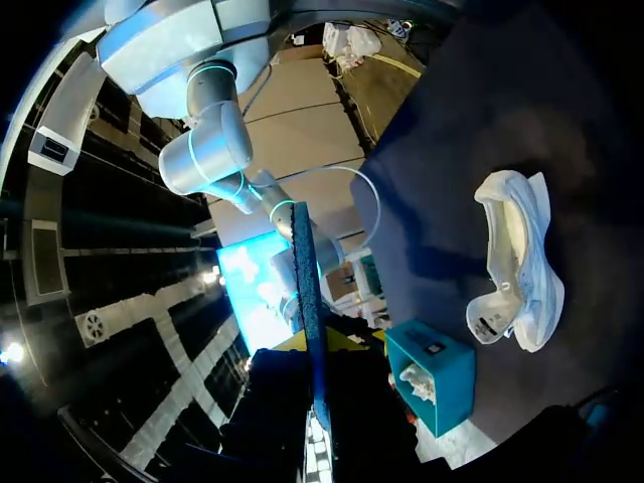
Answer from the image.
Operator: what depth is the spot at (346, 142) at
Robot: 2.24 metres
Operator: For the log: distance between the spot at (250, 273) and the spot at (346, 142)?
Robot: 1.76 metres
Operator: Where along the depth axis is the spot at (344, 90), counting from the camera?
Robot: 2.15 metres
